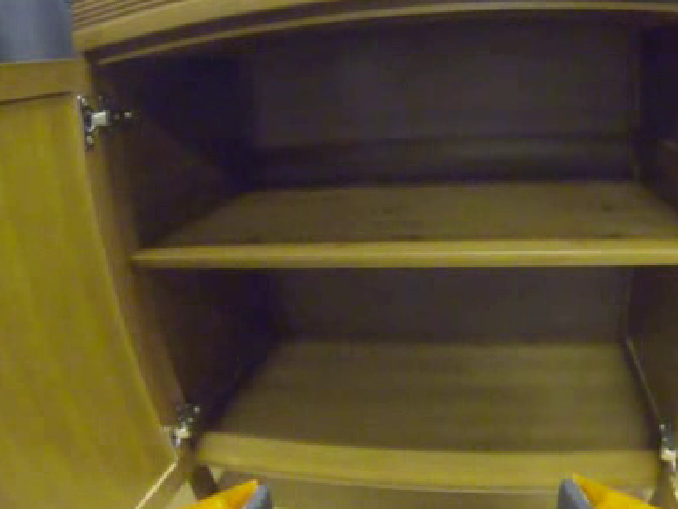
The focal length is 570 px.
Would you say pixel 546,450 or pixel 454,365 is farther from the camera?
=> In this photo, of pixel 546,450 and pixel 454,365, the more distant one is pixel 454,365.
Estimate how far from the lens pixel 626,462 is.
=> By my estimate, pixel 626,462 is 0.481 meters from the camera.
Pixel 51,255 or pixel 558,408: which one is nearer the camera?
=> Checking pixel 51,255 against pixel 558,408, the one with less depth is pixel 51,255.
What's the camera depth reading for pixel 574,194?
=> The scene depth at pixel 574,194 is 0.558 meters.
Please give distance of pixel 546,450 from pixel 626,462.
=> Pixel 546,450 and pixel 626,462 are 0.090 meters apart.
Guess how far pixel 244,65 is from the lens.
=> Pixel 244,65 lies at roughly 0.728 meters from the camera.
